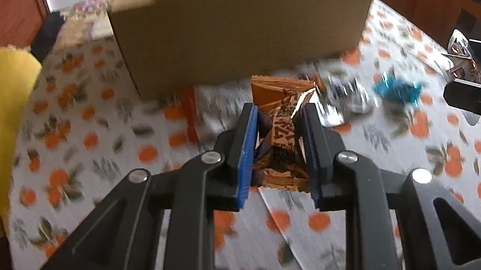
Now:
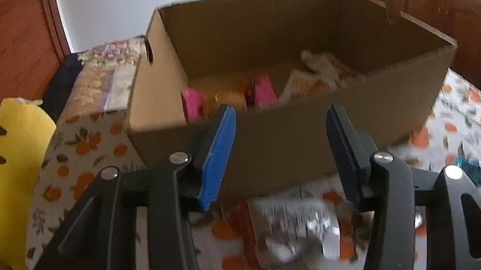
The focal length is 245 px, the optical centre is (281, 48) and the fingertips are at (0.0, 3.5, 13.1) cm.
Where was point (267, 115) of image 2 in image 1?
[213, 8]
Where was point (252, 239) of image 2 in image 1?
[194, 118]
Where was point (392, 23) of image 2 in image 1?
out of view
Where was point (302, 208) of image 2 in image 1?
[235, 91]
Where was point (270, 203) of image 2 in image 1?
[211, 88]
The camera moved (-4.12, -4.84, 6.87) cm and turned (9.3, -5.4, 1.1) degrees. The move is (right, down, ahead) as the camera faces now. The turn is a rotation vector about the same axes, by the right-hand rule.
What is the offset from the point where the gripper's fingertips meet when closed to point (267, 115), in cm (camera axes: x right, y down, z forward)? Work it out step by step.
In image 1: (213, 8)
Lens distortion: too large to triangulate
Depth by eye ≈ 14.1 cm
Right of the camera = (x - centre x) × depth / focal length = (267 - 281) × 14.1 / 245 = -0.8 cm
Down from the camera = (y - centre y) × depth / focal length = (115 - 48) × 14.1 / 245 = 3.9 cm
Offset = (right, down, depth) - fingertips = (-0.8, 3.9, 14.1) - (0.0, 3.5, 13.1) = (-0.8, 0.4, 1.0) cm
Between the fingers? maybe
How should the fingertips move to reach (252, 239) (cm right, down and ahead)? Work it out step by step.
In image 1: (194, 118)
Lens distortion: too large to triangulate
Depth by eye ≈ 15.4 cm
Right of the camera ≈ -2.4 cm
Down from the camera ≈ 15.7 cm
Offset = (right, down, depth) - fingertips = (-2.4, 15.7, 15.4) - (0.0, 3.5, 13.1) = (-2.4, 12.2, 2.3) cm
Between the fingers? no
